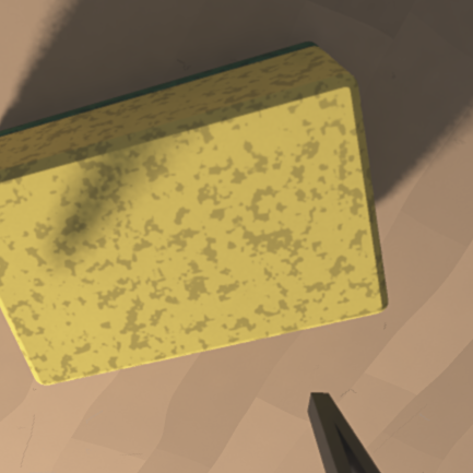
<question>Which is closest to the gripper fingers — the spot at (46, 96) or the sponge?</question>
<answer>The sponge is nearer.</answer>
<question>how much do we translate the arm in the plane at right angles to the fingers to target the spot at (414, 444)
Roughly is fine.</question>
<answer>You'd go 3 inches to the right and 3 inches down.</answer>
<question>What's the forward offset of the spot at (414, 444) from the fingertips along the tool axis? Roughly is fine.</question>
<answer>2 inches forward.</answer>
